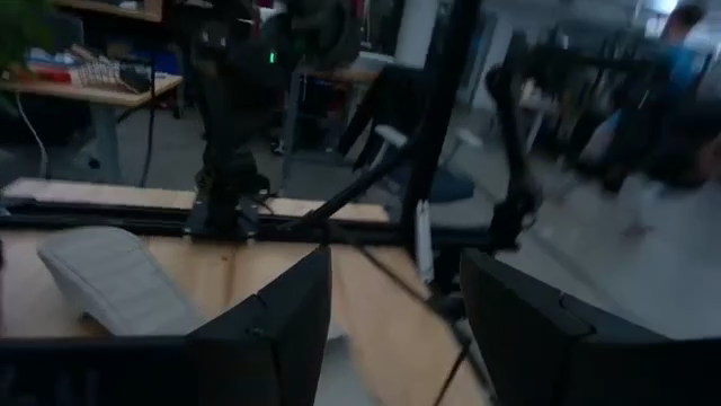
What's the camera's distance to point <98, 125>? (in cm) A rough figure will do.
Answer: I'd estimate 224 centimeters.
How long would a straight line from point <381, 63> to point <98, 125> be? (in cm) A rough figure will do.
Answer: Approximately 186 centimeters.
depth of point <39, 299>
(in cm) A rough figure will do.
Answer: 47 centimeters from the camera.
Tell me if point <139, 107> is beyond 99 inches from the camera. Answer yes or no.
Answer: no
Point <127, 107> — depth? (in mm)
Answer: That's 1750 millimeters.
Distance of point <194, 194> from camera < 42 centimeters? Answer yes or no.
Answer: no
